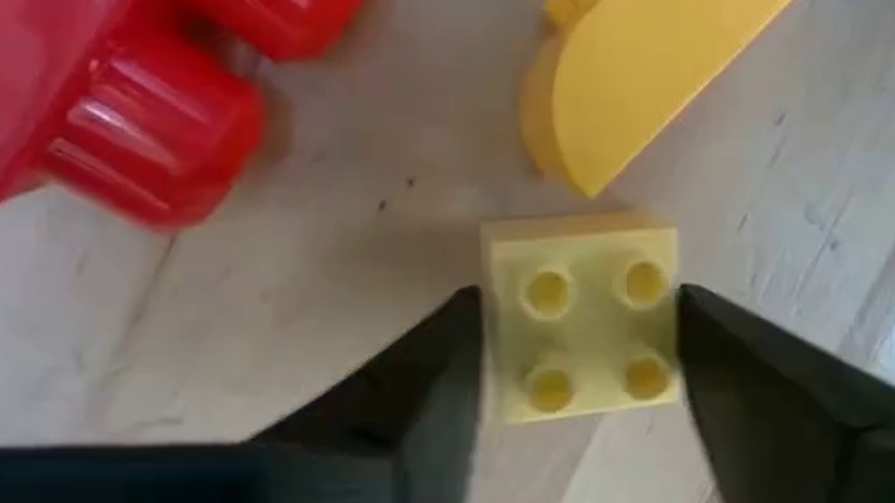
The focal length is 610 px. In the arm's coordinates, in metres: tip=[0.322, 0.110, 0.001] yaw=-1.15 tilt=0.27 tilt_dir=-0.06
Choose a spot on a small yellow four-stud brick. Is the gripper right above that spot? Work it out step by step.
Small yellow four-stud brick: pixel (576, 333)
Going straight down, the gripper lands at: (595, 320)
Offset right in the image ~ -0.005 m
Offset up in the image ~ 0.000 m
Image right, in the arm's axes = (cos(yaw), sin(yaw)) = (cos(-1.15), sin(-1.15)) = (0.408, -0.913)
Image up, in the arm's axes = (-sin(yaw), cos(yaw)) = (0.913, 0.408)
Move = offset right * image right + offset up * image up = -0.005 * (0.408, -0.913) + 0.000 * (0.913, 0.408) = (-0.002, 0.005) m
New position = tip + move = (0.322, 0.110) + (-0.002, 0.005) = (0.320, 0.115) m
Length of the move = sqrt((-0.002)**2 + 0.005**2) = 0.005 m
Lined up (within 0.02 m)? 0.005 < 0.02, so yes
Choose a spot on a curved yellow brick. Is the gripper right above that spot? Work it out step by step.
Curved yellow brick: pixel (686, 19)
Going straight down, the gripper lands at: (595, 320)
Offset right in the image ~ 0.006 m
Offset up in the image ~ 0.049 m
Image right, in the arm's axes = (cos(yaw), sin(yaw)) = (cos(-1.15), sin(-1.15)) = (0.408, -0.913)
Image up, in the arm's axes = (-sin(yaw), cos(yaw)) = (0.913, 0.408)
Move = offset right * image right + offset up * image up = 0.006 * (0.408, -0.913) + 0.049 * (0.913, 0.408) = (0.047, 0.015) m
New position = tip + move = (0.322, 0.110) + (0.047, 0.015) = (0.369, 0.125) m
Length of the move = sqrt(0.047**2 + 0.015**2) = 0.049 m
Lined up (within 0.02 m)? 0.049 >= 0.02, so no
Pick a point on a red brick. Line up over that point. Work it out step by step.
Red brick: pixel (132, 56)
Going straight down, the gripper lands at: (595, 320)
Offset right in the image ~ -0.065 m
Offset up in the image ~ 0.042 m
Image right, in the arm's axes = (cos(yaw), sin(yaw)) = (cos(-1.15), sin(-1.15)) = (0.408, -0.913)
Image up, in the arm's axes = (-sin(yaw), cos(yaw)) = (0.913, 0.408)
Move = offset right * image right + offset up * image up = -0.065 * (0.408, -0.913) + 0.042 * (0.913, 0.408) = (0.012, 0.076) m
New position = tip + move = (0.322, 0.110) + (0.012, 0.076) = (0.334, 0.186) m
Length of the move = sqrt(0.012**2 + 0.076**2) = 0.077 m
Lined up already (within 0.02 m)? 0.077 >= 0.02, so no
